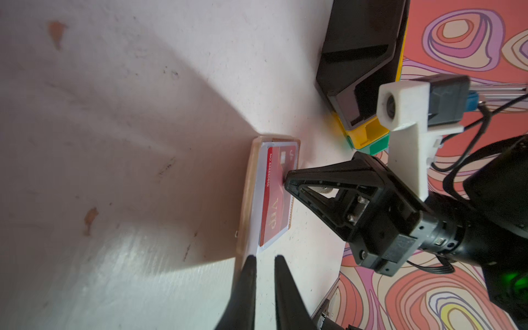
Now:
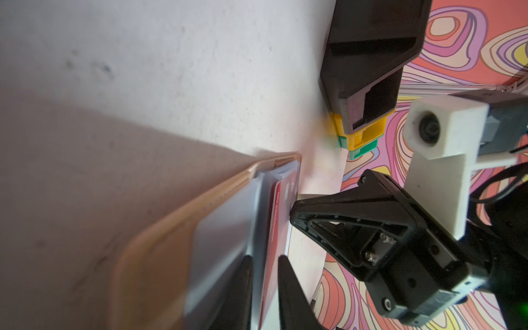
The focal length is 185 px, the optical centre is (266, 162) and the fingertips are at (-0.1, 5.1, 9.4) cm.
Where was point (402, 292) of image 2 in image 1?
[375, 244]
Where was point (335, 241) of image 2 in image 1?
[324, 207]
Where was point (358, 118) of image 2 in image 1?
[355, 116]
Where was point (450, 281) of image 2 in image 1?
[408, 228]
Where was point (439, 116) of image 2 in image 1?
[394, 94]
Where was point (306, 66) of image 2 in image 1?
[300, 72]
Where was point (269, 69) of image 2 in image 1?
[264, 74]
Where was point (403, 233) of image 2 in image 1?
[374, 193]
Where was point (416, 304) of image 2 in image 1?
[384, 250]
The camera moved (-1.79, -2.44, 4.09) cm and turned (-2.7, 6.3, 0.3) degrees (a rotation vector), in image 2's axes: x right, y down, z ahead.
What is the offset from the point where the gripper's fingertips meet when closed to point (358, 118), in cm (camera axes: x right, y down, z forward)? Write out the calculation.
Match in image 1: (355, 116)
Lens distortion: small
Without the rotation = (355, 116) rotated by (2.7, -6.3, -0.3) degrees = (332, 109)
Shift in x = 332 - 358 = -26 px
Pixels from centre = 332 - 266 = 66 px
Depth = (focal length * move right - pixels from centre * move ahead) / shift = (185 * (-1.79) - 66 * 4.09) / (-26) = (-331.15 - 269.94) / (-26) = -601.09 / (-26) = 23.1 cm
Right of the camera ~ 11.5 cm
Down from the camera ~ -5.2 cm
Offset = (right, down, depth) - fingertips = (11.5, -5.2, 23.1) - (-0.1, 5.1, 9.4) = (11.6, -10.3, 13.7) cm
Between the fingers? no
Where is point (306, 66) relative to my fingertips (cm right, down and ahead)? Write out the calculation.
Match in image 1: (300, 72)
Lens distortion: small
Without the rotation = (300, 72) rotated by (2.7, -6.3, -0.3) degrees = (279, 62)
Shift in x = 279 - 306 = -27 px
Pixels from centre = 279 - 266 = 13 px
Depth = (focal length * move right - pixels from centre * move ahead) / shift = (185 * (-1.79) - 13 * 4.09) / (-27) = (-331.15 - 53.17) / (-27) = -384.32 / (-27) = 14.2 cm
Right of the camera ~ 3.1 cm
Down from the camera ~ -7.0 cm
Offset = (right, down, depth) - fingertips = (3.1, -7.0, 14.2) - (-0.1, 5.1, 9.4) = (3.2, -12.1, 4.8) cm
Between the fingers? no
